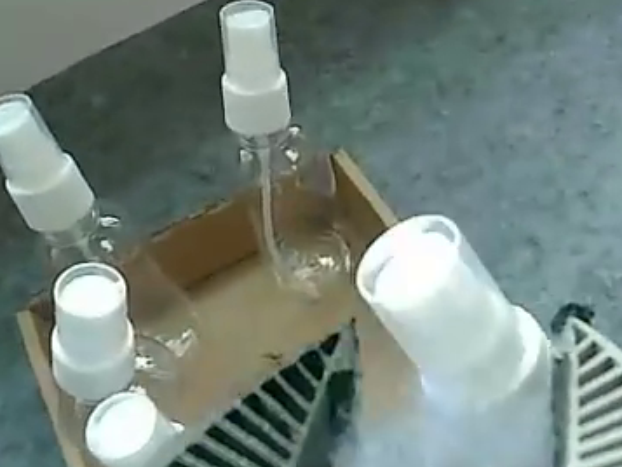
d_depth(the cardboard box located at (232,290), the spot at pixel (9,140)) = 123 mm
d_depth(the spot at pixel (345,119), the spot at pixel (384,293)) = 294 mm
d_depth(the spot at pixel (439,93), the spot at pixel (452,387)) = 293 mm
